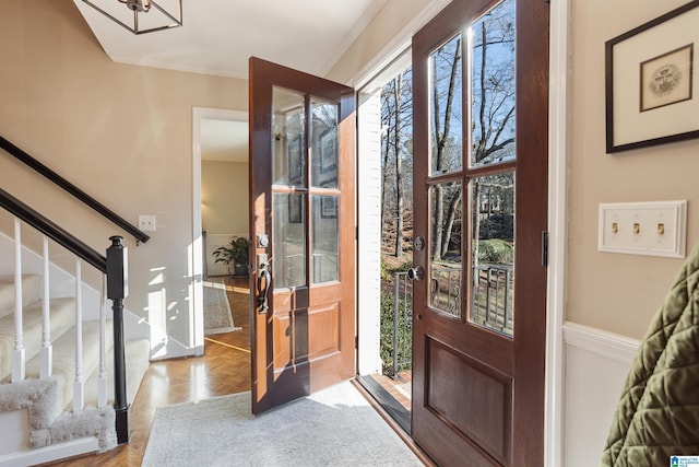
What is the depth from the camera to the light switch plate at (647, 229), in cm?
84.0
